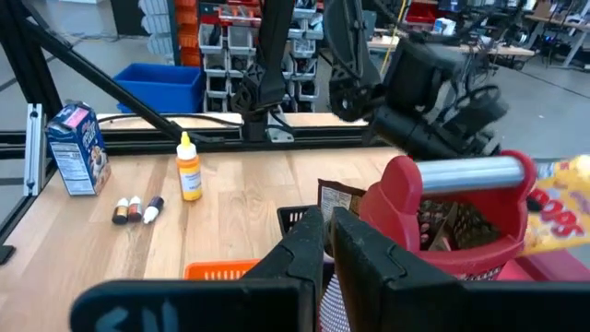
### How long is it, the blue carton at [72, 130] (mm)?
136 mm

### Which of the blue carton at [72, 130] and the orange basket at [214, 270] is at the front, depth-wise?
the orange basket

